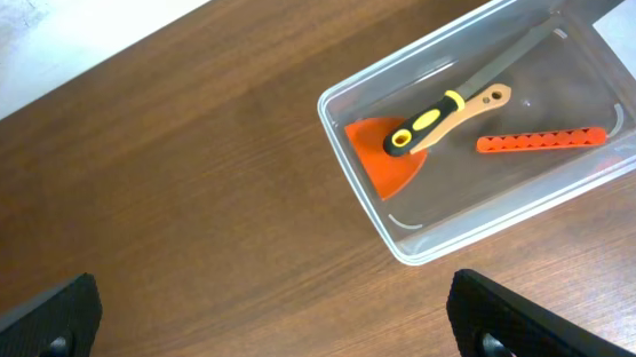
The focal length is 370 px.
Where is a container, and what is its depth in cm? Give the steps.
Pixel: (472, 192)
Endpoints: (468, 13), (562, 202)
Apparent size = √((562 - 468)² + (202 - 13)²) = 211 px
Real size ≈ 22.8 cm
Depth = focal length · real size / apparent size = 370 · 22.8 / 211 = 40.0 cm
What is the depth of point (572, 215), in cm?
39.5
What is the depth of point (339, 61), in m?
0.47
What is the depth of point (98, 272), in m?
0.50
